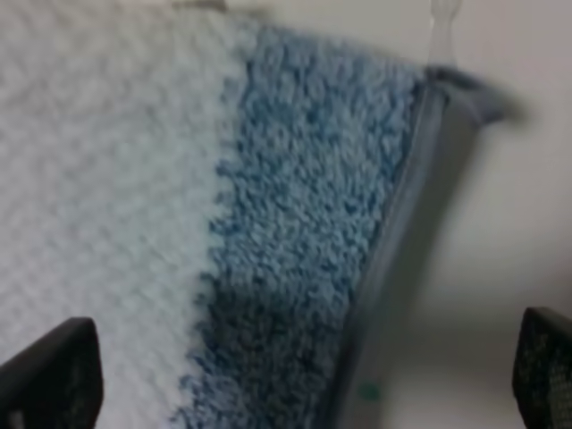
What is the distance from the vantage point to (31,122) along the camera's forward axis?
0.136 meters

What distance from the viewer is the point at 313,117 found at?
0.131 m

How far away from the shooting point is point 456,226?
6.67 inches

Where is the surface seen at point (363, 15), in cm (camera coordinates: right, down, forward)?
(2.1, -5.7, 15.6)

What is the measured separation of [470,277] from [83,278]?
116 millimetres

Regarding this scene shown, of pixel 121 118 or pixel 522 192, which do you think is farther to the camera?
pixel 522 192

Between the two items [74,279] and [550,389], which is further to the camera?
[74,279]

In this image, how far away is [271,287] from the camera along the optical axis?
14.7 centimetres

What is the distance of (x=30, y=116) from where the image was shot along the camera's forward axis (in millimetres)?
136

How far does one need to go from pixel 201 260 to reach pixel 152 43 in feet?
0.184

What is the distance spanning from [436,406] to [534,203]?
0.244 feet

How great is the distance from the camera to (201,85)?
0.130 meters

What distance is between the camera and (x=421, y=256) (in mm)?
172

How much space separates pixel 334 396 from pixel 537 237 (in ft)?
0.260

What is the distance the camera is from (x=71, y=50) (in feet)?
0.425

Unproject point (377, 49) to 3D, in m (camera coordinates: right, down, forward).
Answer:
(0.026, -0.048, 0.158)

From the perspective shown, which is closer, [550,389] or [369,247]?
[550,389]

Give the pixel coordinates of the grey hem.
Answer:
[398,259]
